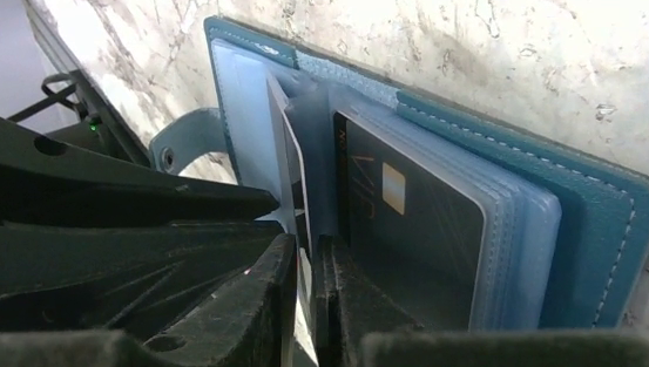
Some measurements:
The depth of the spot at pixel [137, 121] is 14.2 inches.
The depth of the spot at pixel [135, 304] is 6.4 inches.
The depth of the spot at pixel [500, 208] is 3.6 inches.
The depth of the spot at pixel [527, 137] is 3.8 inches.
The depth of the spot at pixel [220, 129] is 8.5 inches.
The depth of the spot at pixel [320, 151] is 5.5 inches.
